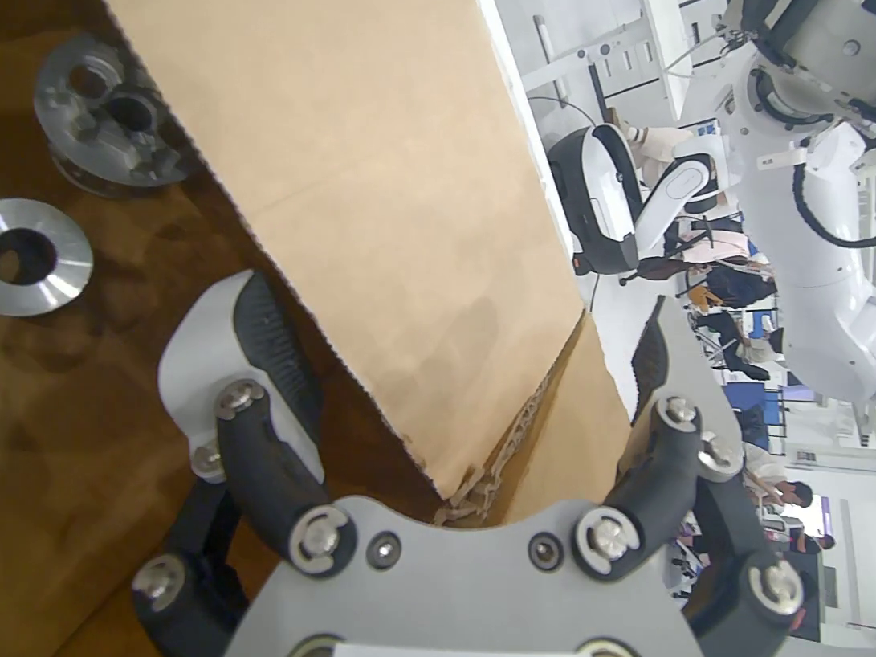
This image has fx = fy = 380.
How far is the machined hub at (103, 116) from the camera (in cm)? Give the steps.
True size ≈ 5.7 cm
Opposite edges: (70, 39), (134, 190)
Apparent size = √((134 − 70)² + (190 − 39)²) = 164 px
Distance from the camera = focal length × true size ÷ apparent size = 380 × 5.7 ÷ 164 = 13.2 cm
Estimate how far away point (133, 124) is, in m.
0.143
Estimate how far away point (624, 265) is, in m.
1.844
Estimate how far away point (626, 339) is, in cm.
284.3
